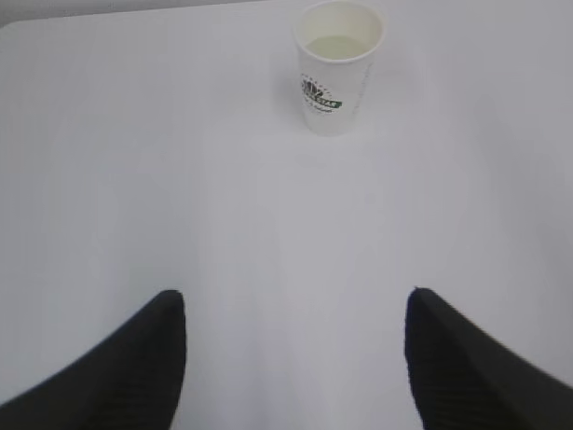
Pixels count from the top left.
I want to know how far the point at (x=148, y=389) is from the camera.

The estimated depth of the point at (x=148, y=389) from the camera is 9.1 centimeters.

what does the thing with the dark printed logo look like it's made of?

it looks like it's made of paper.

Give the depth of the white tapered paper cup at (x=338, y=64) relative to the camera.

The depth of the white tapered paper cup at (x=338, y=64) is 40.4 centimeters.

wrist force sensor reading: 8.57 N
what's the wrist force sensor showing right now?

8.57 N

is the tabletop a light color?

yes, it's whitish

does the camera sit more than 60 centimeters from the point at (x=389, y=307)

No

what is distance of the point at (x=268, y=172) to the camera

The point at (x=268, y=172) has a depth from the camera of 47.5 centimeters.

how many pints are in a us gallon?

8 pints

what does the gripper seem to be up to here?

it seems to be moving in to pick up the cup on the table.

